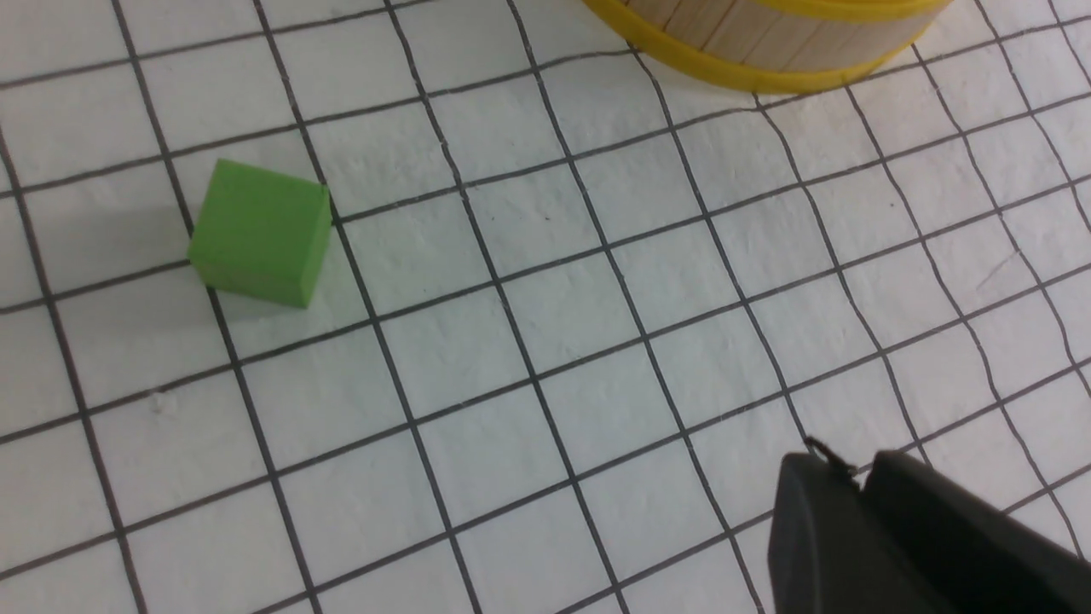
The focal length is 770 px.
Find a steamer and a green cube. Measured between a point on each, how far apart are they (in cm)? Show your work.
Steamer: at (767, 51), depth: about 31.2 cm
Green cube: at (260, 232), depth: about 24.0 cm
Difference across the image: about 19.5 cm
Depth difference = 31.2 - 24.0 = 7.2 cm
Distance = sqrt(difference across the image^2 + depth difference^2) = sqrt(19.5^2 + 7.2^2) = 20.8 cm
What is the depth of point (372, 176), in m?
0.291
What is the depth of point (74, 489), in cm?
24.3
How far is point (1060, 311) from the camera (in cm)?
37.2
